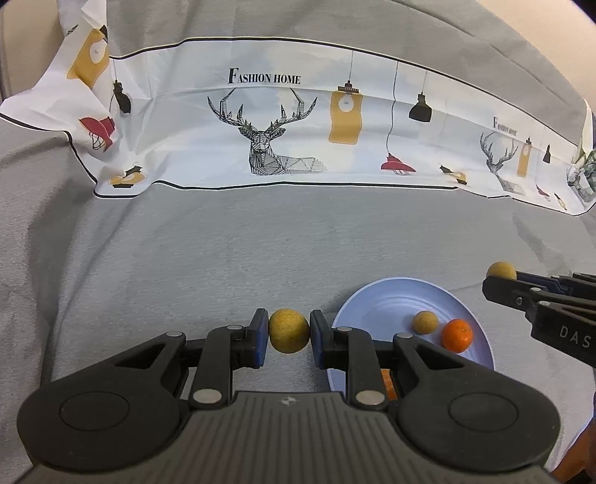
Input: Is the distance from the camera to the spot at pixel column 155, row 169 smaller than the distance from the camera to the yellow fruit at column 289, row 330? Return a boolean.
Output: False
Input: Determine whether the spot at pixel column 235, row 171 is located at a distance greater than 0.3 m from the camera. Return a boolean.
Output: True
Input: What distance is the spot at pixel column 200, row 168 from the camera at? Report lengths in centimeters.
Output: Roughly 40.1 cm
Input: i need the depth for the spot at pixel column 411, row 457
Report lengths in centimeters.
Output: Roughly 3.9 cm
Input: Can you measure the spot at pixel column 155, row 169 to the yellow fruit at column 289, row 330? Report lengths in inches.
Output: Roughly 14.6 in
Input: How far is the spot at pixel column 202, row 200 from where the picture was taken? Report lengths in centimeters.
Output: Roughly 35.9 cm
